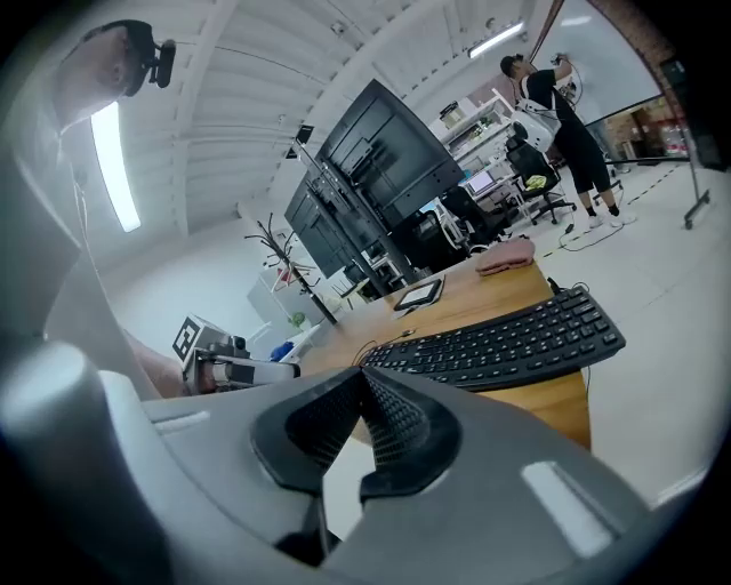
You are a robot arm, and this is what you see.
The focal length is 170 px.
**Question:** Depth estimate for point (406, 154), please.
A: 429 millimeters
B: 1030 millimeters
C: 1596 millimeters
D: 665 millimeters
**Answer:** D

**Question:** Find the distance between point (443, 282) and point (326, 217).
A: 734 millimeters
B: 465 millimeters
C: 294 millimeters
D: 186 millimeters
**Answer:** A

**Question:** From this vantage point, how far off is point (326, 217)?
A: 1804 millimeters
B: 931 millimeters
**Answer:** B

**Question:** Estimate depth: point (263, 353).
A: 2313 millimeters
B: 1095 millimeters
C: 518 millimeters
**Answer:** B

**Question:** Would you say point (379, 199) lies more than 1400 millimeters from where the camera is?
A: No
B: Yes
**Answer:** A

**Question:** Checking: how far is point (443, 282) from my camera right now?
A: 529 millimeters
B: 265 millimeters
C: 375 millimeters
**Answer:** A

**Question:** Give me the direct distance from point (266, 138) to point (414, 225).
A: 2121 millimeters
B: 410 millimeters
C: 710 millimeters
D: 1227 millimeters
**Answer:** A

